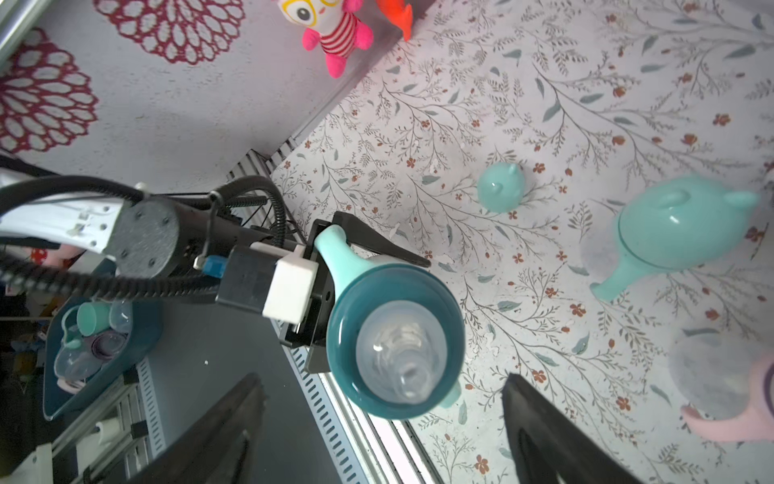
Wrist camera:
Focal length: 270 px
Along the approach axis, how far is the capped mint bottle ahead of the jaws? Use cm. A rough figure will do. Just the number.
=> 12
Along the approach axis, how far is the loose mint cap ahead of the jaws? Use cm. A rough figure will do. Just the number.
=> 31
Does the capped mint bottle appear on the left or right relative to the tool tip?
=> right
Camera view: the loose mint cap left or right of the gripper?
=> right
